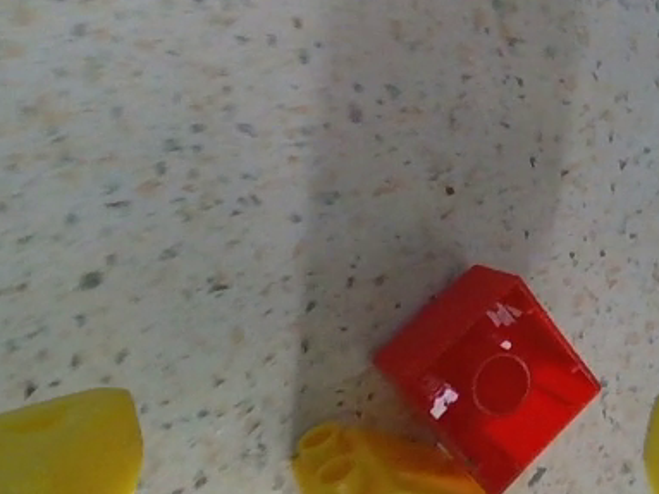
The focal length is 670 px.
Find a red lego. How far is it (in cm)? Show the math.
Pixel: (482, 362)
Endpoints: (430, 301), (550, 441)
Span in the image = √((550 - 430)² + (441 - 301)²) = 184 px
Physical span ≈ 3.6 cm
Distance from the camera = focal length · physical span / span in the image = 670 · 3.6 / 184 = 13.1 cm
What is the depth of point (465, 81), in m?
0.152
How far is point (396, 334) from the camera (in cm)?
14.8
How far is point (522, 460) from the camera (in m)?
0.130
